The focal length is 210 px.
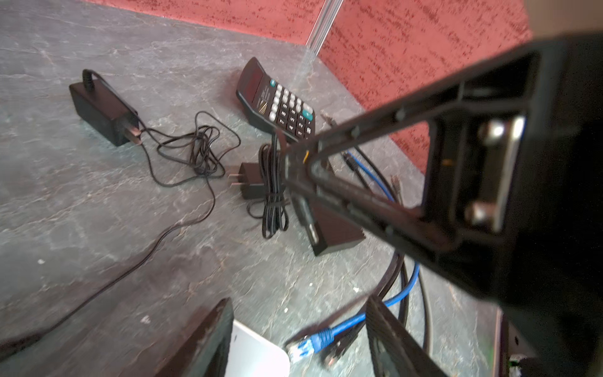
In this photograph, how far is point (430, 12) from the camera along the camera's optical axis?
0.482 m

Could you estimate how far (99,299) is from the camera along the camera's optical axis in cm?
15.1

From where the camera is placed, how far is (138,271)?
0.557ft

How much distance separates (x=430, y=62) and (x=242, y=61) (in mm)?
435

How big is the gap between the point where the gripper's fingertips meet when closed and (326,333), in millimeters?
129

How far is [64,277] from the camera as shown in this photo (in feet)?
0.488

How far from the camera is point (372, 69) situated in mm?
598

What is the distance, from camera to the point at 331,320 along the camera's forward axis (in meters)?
0.220

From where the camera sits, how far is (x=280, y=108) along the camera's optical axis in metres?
0.347

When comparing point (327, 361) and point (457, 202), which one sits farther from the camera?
point (327, 361)

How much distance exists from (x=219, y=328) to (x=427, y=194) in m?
0.091

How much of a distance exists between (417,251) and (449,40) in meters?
0.597

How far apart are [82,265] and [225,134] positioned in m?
0.192

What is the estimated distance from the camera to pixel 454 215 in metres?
0.066

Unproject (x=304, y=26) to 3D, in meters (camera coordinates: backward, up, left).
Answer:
(-0.624, 0.441, -0.017)

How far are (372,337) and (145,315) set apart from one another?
16.4 centimetres

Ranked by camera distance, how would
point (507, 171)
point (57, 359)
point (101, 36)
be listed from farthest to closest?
1. point (101, 36)
2. point (57, 359)
3. point (507, 171)

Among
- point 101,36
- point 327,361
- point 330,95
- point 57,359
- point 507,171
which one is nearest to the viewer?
point 507,171

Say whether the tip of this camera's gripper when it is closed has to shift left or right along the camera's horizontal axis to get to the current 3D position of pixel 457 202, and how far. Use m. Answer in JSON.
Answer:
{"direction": "right", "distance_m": 0.050}

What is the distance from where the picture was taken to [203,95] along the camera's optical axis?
31.6 cm

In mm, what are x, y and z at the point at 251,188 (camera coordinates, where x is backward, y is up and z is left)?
(-238, -1, 53)

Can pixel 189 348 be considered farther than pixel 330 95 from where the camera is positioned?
No

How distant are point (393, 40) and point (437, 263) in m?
0.639

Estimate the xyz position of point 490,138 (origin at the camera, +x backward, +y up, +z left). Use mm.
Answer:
(-57, 12, -51)

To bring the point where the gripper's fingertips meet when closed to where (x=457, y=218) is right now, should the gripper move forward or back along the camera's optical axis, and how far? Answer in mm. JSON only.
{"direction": "back", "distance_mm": 29}

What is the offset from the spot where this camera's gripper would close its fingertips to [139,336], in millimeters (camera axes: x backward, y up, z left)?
(-56, -48, 112)

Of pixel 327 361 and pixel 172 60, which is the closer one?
pixel 327 361
